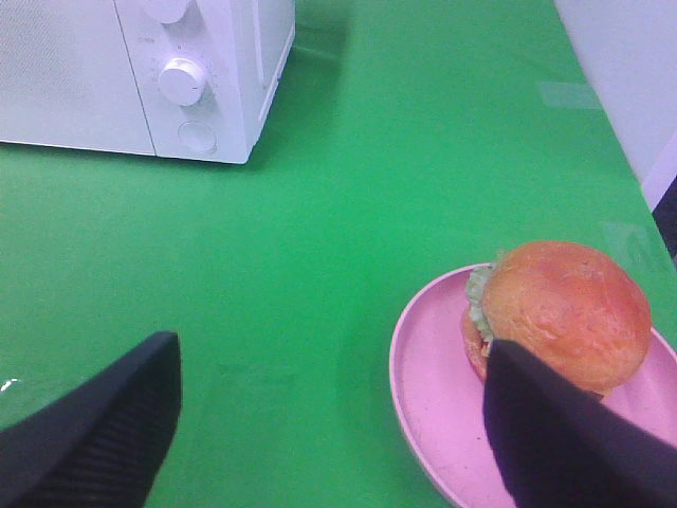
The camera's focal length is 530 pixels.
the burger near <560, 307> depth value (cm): 30.5
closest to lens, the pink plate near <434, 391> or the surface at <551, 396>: surface at <551, 396>
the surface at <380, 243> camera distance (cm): 47.2
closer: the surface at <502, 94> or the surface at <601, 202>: surface at <601, 202>
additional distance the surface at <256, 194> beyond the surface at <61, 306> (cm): 9.3
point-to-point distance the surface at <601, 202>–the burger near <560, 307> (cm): 26.0
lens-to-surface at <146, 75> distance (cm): 45.4
